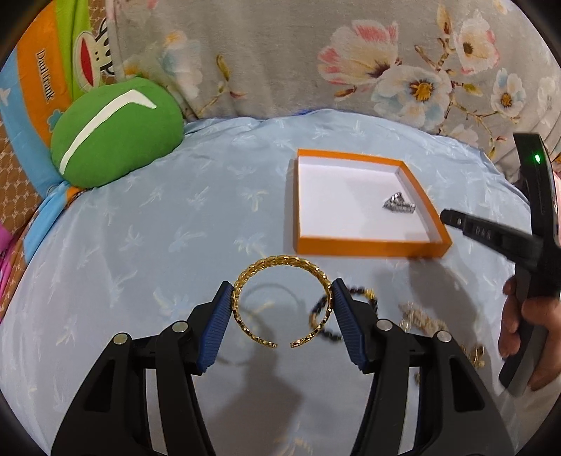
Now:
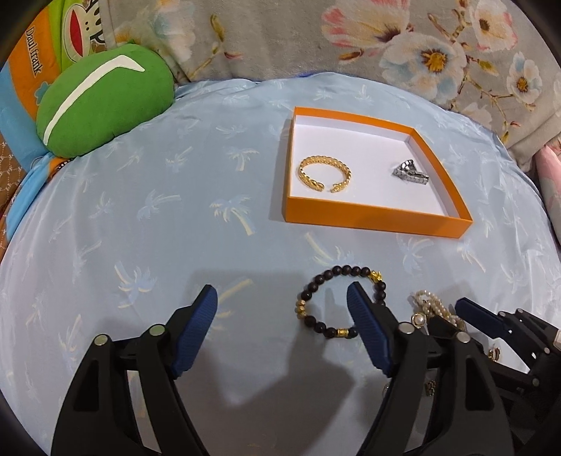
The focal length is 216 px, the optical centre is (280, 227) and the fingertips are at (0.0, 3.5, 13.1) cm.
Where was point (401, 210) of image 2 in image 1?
[391, 240]
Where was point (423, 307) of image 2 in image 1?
[408, 315]
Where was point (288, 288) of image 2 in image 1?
[302, 308]
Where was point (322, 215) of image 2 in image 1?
[326, 248]
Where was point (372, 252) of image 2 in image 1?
[367, 274]
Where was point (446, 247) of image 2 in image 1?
[430, 265]
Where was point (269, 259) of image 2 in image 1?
[286, 284]
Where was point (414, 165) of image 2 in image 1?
[402, 196]
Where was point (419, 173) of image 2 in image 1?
[406, 203]
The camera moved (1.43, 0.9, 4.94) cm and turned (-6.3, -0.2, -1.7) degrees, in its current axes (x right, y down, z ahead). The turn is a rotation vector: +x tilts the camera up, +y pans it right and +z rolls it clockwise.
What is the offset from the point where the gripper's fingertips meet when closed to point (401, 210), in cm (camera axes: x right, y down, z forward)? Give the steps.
In image 1: (391, 240)
Lens distortion: too large to triangulate
Depth ≈ 16.8 cm
Right of the camera ≈ 10.7 cm
Down from the camera ≈ -1.5 cm
Offset = (right, down, depth) − fingertips = (10.7, -1.5, 16.8) − (0.0, 3.5, 13.1) = (10.7, -5.0, 3.7) cm
Would the fingertips close on that exact spot? no
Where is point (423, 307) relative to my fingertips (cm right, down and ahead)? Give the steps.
In image 1: (408, 315)
Lens distortion: too large to triangulate
Depth ≈ 13.6 cm
Right of the camera ≈ 11.4 cm
Down from the camera ≈ 6.3 cm
Offset = (right, down, depth) − fingertips = (11.4, 6.3, 13.6) − (0.0, 3.5, 13.1) = (11.4, 2.8, 0.5) cm
Would the fingertips close on that exact spot? no
